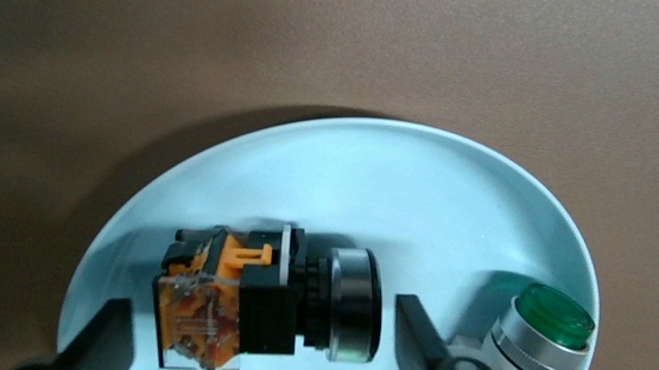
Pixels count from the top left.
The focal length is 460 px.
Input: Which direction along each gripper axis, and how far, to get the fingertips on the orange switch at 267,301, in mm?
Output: 3 mm to the right, then 18 mm up, then 33 mm back
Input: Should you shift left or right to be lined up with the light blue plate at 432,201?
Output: right
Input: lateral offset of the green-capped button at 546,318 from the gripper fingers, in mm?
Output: 94 mm to the right
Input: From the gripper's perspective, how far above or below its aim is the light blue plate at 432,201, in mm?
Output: 41 mm up
